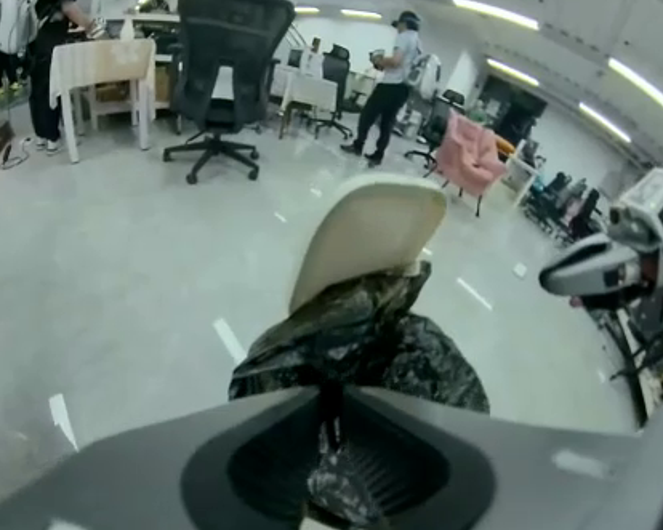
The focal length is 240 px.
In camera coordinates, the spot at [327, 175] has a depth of 186.7 cm.
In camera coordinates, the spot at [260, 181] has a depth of 146.5 cm.
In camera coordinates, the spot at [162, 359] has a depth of 55.8 cm.
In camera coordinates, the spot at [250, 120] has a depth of 118.0 cm.
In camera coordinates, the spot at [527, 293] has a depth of 153.7 cm.
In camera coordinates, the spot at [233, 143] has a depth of 151.6 cm.
